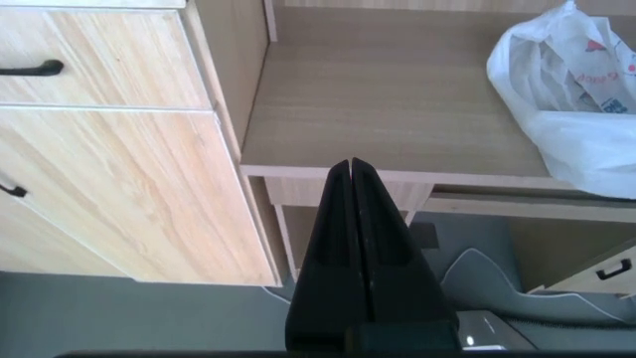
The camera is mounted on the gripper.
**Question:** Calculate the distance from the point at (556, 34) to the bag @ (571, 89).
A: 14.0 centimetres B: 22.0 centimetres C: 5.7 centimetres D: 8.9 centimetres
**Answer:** D

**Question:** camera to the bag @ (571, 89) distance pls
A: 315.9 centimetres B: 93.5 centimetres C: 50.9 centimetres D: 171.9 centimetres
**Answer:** C

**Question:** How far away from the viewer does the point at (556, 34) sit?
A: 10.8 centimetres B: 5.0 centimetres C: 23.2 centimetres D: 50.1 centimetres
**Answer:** D

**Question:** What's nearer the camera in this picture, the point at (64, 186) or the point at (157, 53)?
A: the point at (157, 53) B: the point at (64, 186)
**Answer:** A

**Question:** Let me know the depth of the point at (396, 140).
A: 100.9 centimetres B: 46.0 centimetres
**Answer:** B

